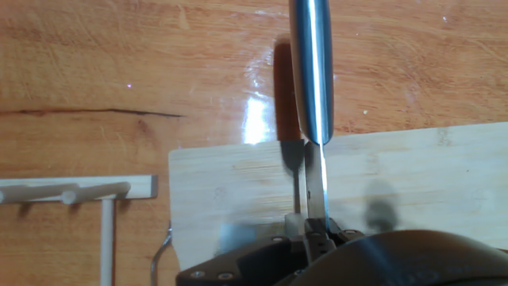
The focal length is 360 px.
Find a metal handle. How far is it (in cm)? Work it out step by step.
Pixel: (309, 54)
Edge pixels: (294, 72), (332, 71)
Span in pixels = sqrt((332 - 294)^2 + (72 - 71)^2) = 38 px
Physical span ≈ 1.9 cm
Distance = focal length * physical span / span in pixels = 360 * 1.9 / 38 = 18.0 cm
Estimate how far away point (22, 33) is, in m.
0.333
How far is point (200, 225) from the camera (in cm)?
30.4
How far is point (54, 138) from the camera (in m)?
0.326
